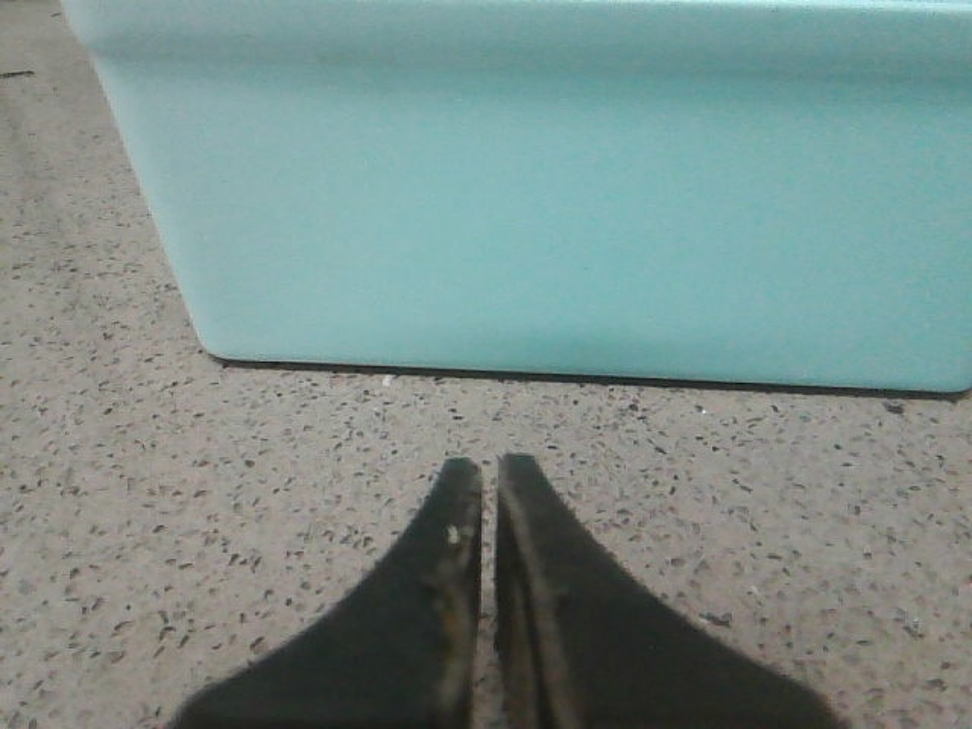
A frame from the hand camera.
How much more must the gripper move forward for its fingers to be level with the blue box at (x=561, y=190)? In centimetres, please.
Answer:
7.4
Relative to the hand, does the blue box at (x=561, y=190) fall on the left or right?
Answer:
right
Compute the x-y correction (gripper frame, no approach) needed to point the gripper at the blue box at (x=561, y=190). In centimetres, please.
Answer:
right by 1.8 / up by 4.3
